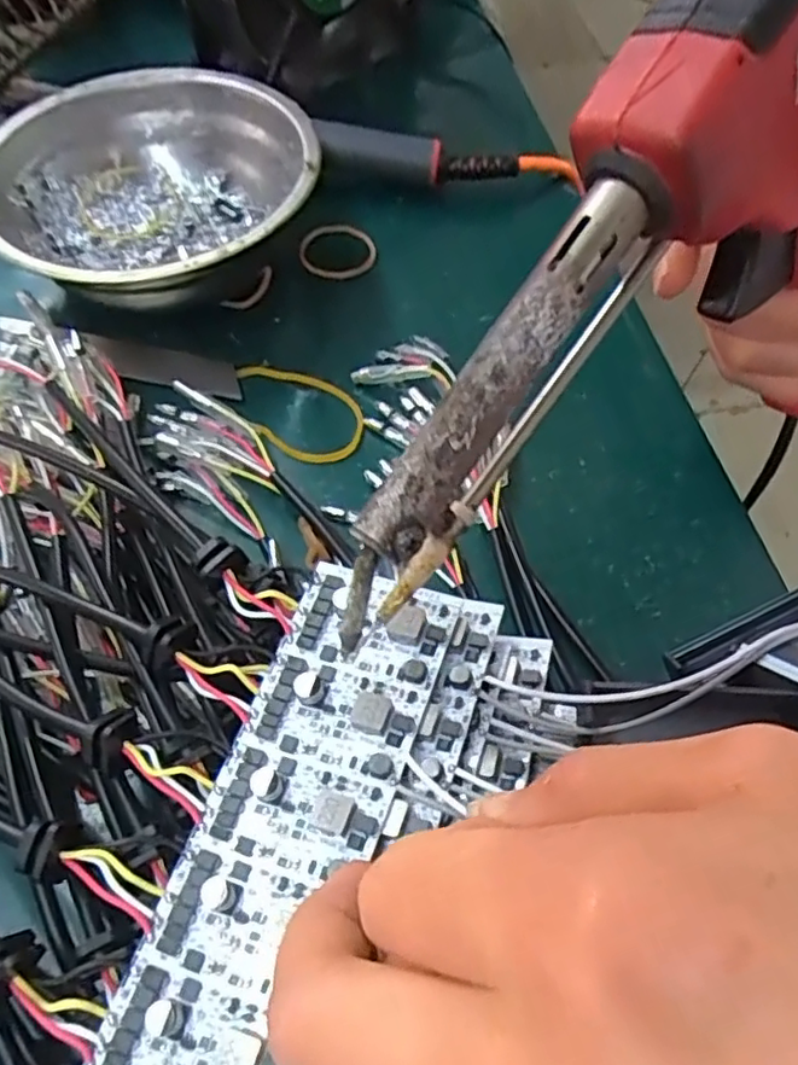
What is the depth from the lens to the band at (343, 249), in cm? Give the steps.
Edges: (297, 252), (378, 252)
Actual size parallel to the image plane ≈ 3.5 cm
Apparent size = 378 - 297 = 81 px
Focal length ≈ 730 px
Distance from the camera = focal length · actual size / apparent size = 730 · 3.5 / 81 = 31.5 cm
